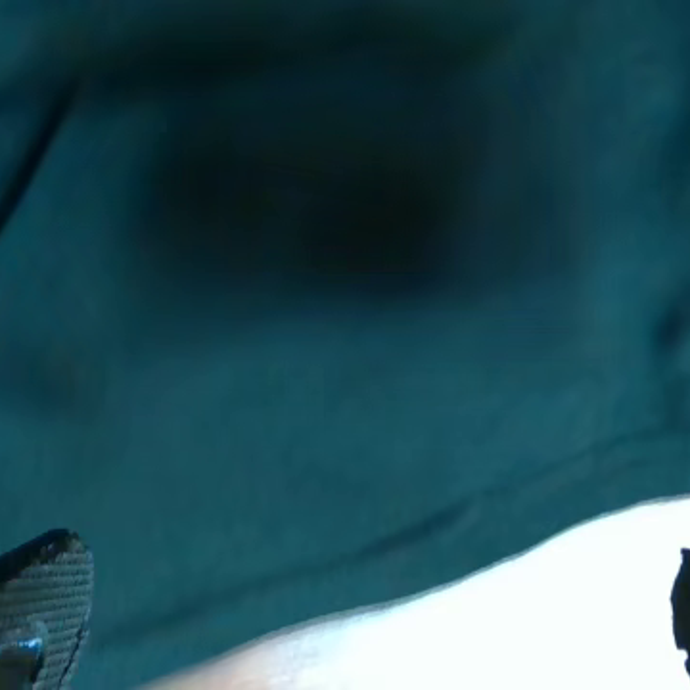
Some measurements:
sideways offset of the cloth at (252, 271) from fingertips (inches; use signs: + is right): -0.9
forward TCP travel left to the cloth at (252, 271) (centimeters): 3.2
